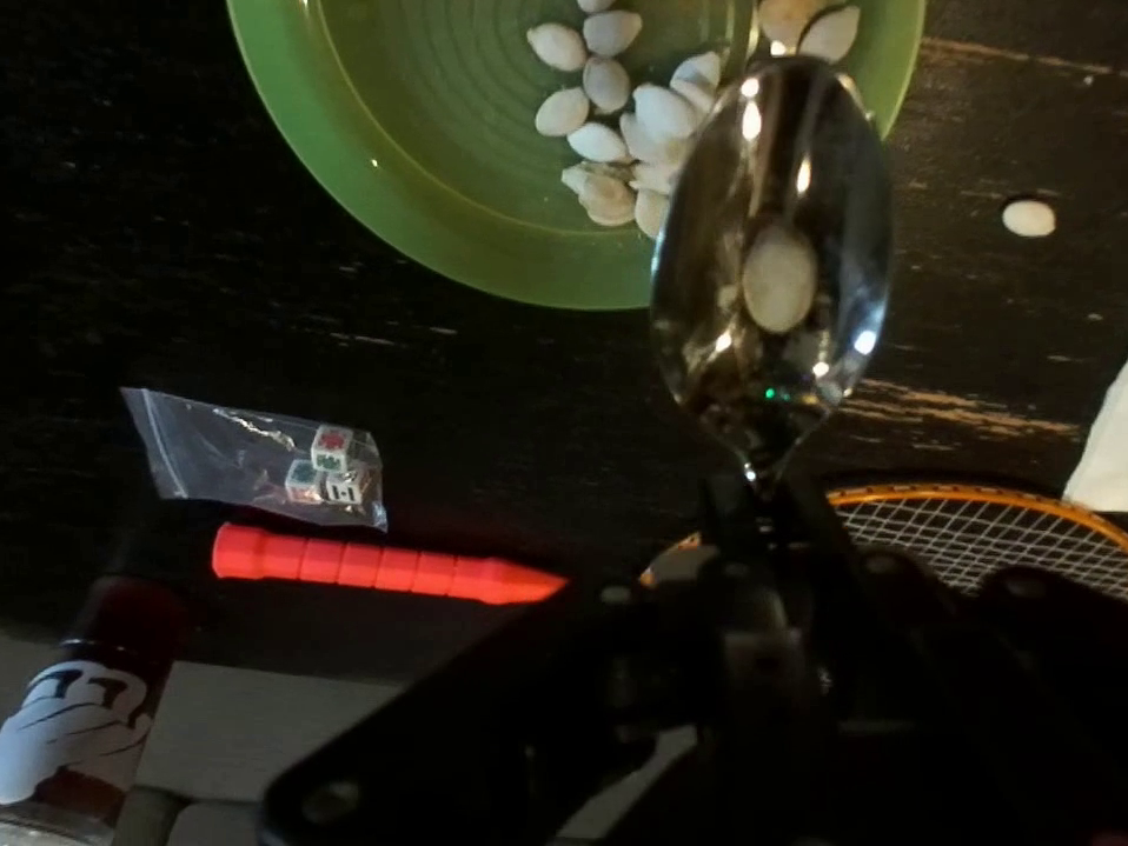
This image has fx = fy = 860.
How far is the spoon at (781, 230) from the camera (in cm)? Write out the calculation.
True size ≈ 6.7 cm
Edge pixels: (736, 455), (816, 57)
Size in the image = sqrt((816 - 736)^2 + (455 - 57)^2) = 406 px
Depth = focal length * true size / size in the image = 860 * 6.7 / 406 = 14.2 cm
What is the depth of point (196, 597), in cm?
52.9
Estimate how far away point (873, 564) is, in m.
0.129
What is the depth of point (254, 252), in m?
0.327
